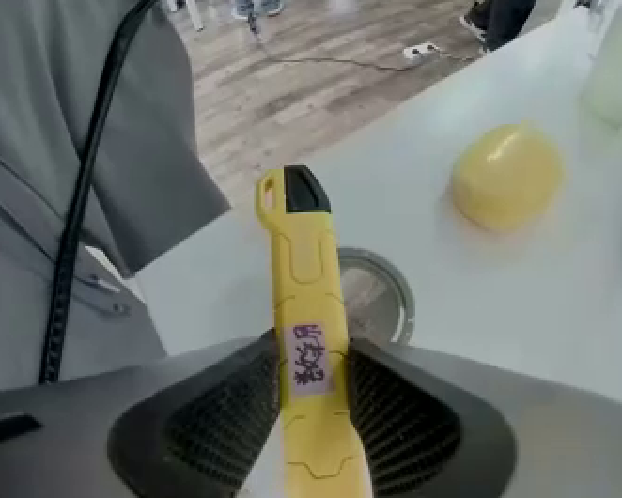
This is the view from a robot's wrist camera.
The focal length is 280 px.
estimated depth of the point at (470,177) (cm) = 15.9
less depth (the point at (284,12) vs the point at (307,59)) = point at (307,59)
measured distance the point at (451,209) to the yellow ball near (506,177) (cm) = 4.1
